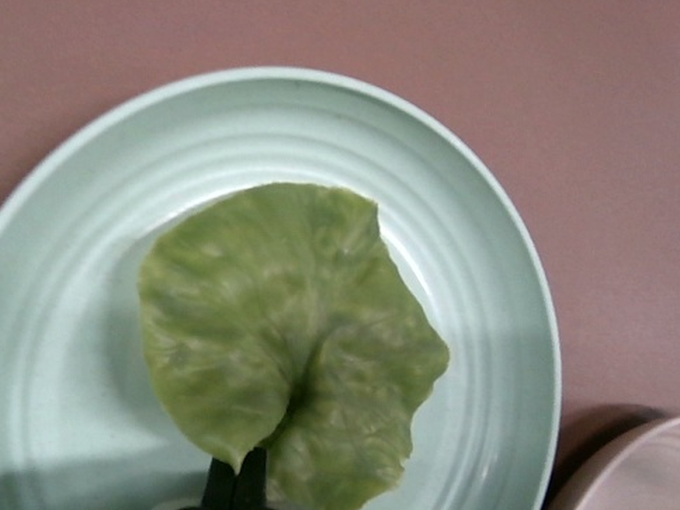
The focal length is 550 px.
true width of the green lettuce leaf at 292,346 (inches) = 3.1
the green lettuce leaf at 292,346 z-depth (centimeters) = 15.6
